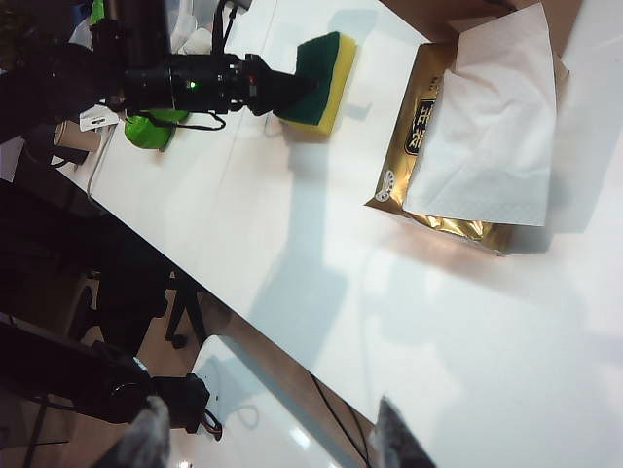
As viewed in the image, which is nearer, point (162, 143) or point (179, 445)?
point (179, 445)

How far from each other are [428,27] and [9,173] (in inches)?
149.85

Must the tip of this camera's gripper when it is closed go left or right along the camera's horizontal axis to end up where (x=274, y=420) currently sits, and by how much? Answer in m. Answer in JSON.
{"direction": "left", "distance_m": 0.036}

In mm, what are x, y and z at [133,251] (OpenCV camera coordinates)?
(-737, 74, 1786)

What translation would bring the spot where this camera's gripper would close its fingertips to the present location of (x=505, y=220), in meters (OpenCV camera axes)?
(0.127, -0.045, 0.183)

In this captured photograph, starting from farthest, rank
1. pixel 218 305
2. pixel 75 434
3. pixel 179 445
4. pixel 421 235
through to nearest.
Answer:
1. pixel 75 434
2. pixel 218 305
3. pixel 179 445
4. pixel 421 235

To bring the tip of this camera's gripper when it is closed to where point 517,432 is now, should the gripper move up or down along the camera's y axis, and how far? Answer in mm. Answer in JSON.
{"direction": "down", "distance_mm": 91}

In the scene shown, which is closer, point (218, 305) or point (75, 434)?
point (218, 305)

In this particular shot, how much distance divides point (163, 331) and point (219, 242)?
2.004 m

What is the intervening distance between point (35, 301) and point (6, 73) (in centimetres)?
400.4

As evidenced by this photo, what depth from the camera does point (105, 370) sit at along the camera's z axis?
1.560 feet

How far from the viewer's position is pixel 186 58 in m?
0.447

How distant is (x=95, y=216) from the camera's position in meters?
1.906

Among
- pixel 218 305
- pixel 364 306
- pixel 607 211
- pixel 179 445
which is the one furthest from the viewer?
pixel 218 305

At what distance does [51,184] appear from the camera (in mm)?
3377

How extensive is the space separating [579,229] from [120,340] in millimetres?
1796

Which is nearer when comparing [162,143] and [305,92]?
[305,92]

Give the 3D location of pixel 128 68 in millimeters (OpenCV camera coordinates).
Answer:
(-184, -159, 433)

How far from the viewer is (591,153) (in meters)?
0.288

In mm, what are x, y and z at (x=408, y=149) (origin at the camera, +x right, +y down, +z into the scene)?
(66, -60, 319)

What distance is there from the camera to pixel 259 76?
46.4 centimetres

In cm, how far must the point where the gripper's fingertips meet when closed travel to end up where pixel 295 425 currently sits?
38.3

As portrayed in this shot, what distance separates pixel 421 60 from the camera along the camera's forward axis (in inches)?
13.21

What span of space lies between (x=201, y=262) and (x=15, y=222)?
1205 mm

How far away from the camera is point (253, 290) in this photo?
54.1cm

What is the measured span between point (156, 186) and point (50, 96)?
474 millimetres

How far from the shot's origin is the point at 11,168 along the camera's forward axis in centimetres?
331.3
